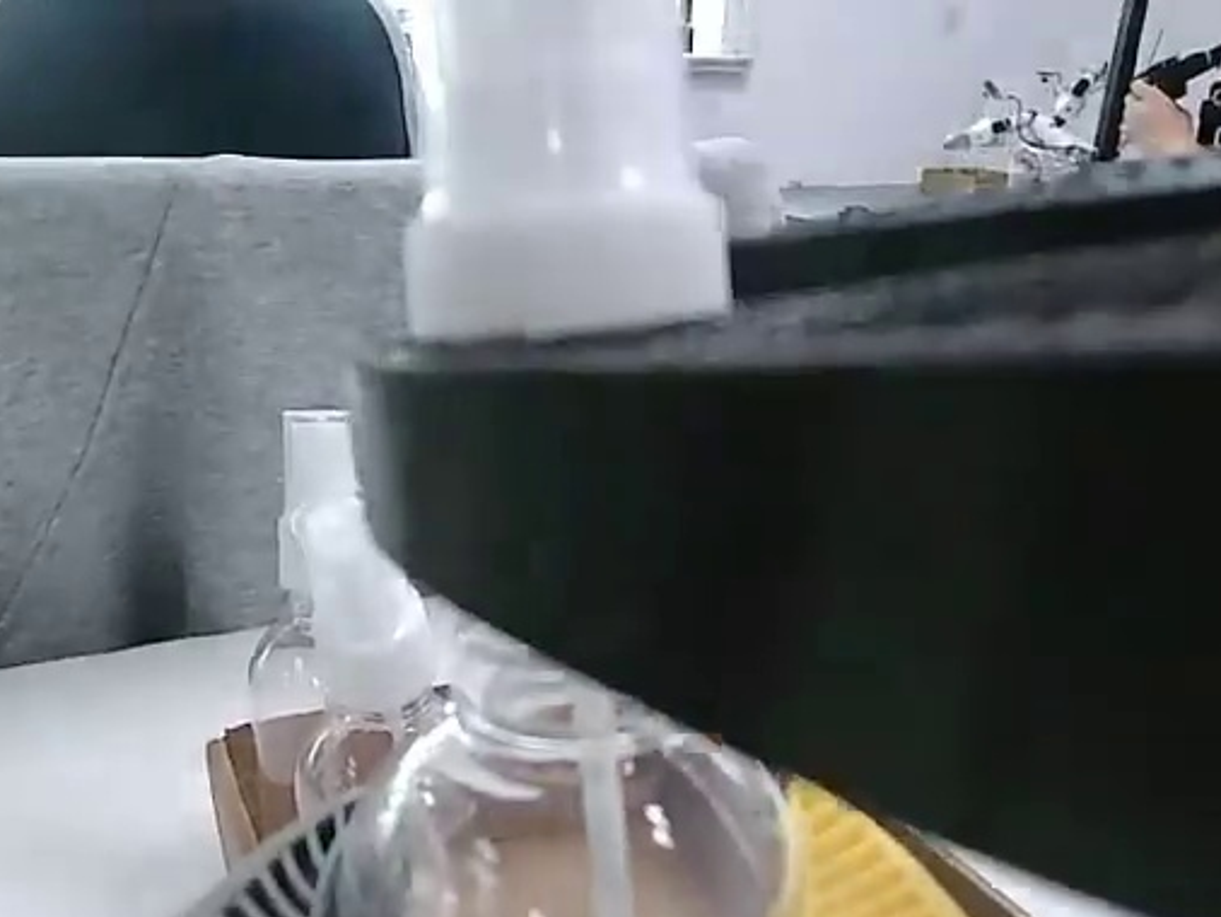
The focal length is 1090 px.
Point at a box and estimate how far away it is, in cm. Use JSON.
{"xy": [252, 807], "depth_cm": 29.7}
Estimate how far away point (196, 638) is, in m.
0.507
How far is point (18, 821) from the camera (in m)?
0.380
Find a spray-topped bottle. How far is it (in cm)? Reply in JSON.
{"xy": [375, 657], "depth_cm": 21.9}
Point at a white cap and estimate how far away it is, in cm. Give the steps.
Location: (568, 218)
Endpoints: (425, 171), (693, 171)
Apparent size = 693 - 425 = 268 px
Physical size ≈ 1.9 cm
Distance from the camera = focal length · physical size / apparent size = 1090 · 1.9 / 268 = 7.7 cm
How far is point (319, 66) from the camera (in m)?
0.796
